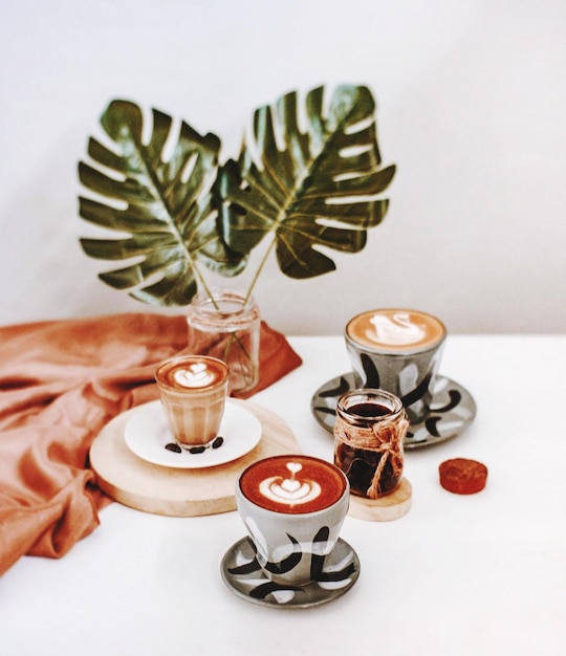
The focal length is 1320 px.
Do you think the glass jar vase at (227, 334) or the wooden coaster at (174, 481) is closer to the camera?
The wooden coaster sits closer.

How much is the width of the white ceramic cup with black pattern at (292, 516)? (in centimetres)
The white ceramic cup with black pattern at (292, 516): about 8.2 cm.

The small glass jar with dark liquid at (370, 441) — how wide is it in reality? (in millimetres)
Roughly 59 mm.

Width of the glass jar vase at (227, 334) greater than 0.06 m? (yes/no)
Yes.

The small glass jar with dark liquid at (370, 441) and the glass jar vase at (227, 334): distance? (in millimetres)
294 mm

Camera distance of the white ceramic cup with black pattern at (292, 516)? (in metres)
I'd estimate 0.995 m.

